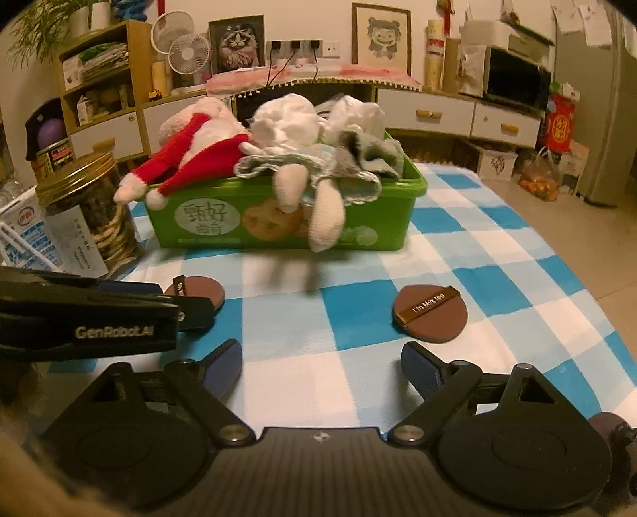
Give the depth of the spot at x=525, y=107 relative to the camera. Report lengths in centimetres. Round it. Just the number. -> 104
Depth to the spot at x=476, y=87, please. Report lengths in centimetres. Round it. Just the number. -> 99
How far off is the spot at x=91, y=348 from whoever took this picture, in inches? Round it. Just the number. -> 3
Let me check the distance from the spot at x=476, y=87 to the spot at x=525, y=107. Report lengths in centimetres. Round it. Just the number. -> 33
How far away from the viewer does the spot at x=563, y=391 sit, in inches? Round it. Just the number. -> 5
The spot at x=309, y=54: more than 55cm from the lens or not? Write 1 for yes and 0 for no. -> 1
